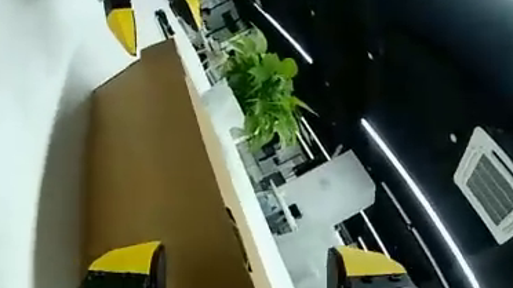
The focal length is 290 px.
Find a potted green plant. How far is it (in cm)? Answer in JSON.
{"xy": [258, 75], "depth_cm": 81.4}
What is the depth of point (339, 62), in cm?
424.2
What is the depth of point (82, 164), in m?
0.226
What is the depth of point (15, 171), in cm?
14.7
